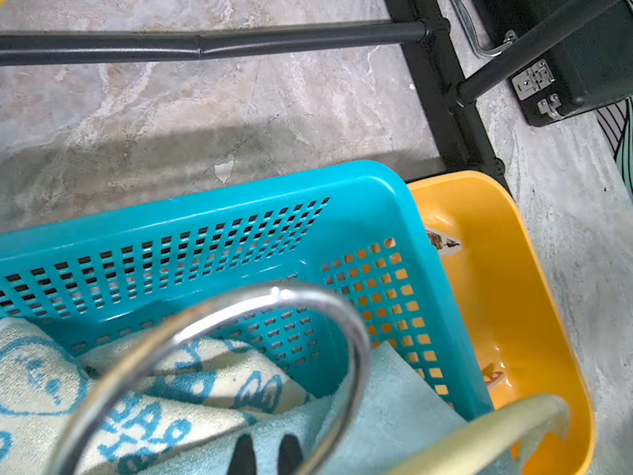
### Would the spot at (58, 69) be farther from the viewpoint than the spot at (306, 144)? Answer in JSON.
{"result": false}

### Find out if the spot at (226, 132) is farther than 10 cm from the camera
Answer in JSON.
{"result": true}

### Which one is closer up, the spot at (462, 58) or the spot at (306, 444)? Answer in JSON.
{"result": "spot at (306, 444)"}

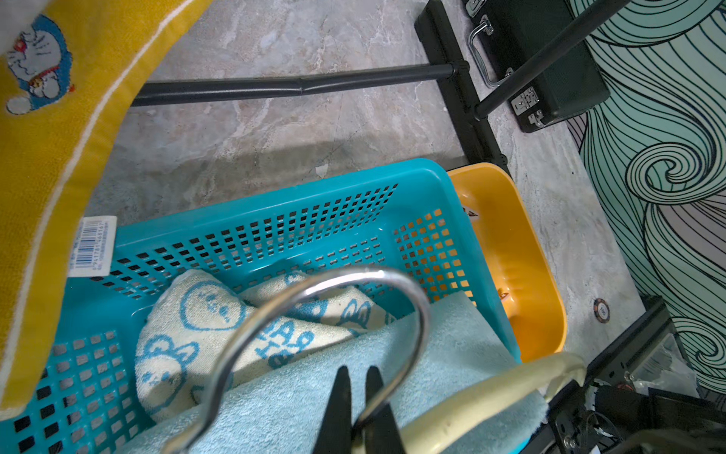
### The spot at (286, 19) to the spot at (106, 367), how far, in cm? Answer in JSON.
{"result_cm": 41.3}

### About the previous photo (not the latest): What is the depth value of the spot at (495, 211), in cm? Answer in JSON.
{"result_cm": 37.7}

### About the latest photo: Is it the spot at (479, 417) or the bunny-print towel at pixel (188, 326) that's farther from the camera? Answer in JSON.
{"result": "bunny-print towel at pixel (188, 326)"}

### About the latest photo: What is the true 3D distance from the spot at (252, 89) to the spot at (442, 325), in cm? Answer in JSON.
{"result_cm": 30.4}

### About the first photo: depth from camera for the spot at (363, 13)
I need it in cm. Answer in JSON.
{"result_cm": 43.1}

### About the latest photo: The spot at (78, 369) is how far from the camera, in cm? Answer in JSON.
{"result_cm": 17.7}

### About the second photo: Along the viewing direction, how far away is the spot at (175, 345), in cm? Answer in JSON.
{"result_cm": 20.3}

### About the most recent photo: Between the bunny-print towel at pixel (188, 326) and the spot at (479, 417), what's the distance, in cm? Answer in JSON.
{"result_cm": 20.6}

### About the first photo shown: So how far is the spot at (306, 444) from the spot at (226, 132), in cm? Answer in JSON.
{"result_cm": 23.3}

